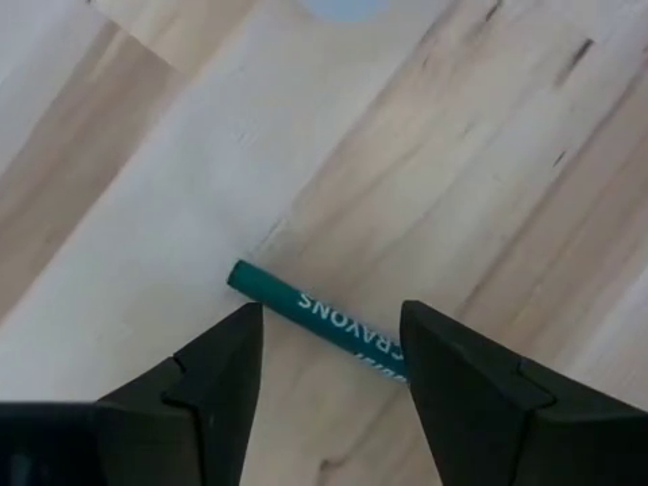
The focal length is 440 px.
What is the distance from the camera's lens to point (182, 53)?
123 mm

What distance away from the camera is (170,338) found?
0.391 feet

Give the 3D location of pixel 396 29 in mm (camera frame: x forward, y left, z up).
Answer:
(126, -20, 61)

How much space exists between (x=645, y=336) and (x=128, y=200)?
0.490 ft

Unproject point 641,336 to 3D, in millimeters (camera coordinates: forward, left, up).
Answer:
(126, -88, -26)

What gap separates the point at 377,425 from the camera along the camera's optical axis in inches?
4.77

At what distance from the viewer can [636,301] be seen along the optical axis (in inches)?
4.98

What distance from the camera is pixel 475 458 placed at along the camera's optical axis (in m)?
0.073

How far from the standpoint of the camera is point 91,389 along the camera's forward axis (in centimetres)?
11.7

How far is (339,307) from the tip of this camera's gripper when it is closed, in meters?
0.013

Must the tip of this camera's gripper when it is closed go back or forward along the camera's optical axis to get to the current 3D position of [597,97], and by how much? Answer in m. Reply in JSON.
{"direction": "forward", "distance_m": 0.019}

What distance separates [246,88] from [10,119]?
6.9 centimetres

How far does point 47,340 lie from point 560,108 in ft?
0.522

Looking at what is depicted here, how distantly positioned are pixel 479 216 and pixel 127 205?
9.9cm

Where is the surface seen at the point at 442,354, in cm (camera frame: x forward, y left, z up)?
(8.3, -2.2, -2.1)

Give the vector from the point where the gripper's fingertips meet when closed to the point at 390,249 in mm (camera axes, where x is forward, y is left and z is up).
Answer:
(14, -16, 19)

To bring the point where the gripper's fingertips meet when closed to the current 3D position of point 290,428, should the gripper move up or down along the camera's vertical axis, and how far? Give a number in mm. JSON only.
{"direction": "down", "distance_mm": 31}

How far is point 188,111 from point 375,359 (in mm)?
87

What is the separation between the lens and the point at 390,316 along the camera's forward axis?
12.3 cm

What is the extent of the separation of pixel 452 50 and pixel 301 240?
0.069 meters

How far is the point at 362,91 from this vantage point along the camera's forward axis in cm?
12.5

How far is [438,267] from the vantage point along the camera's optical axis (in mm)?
124
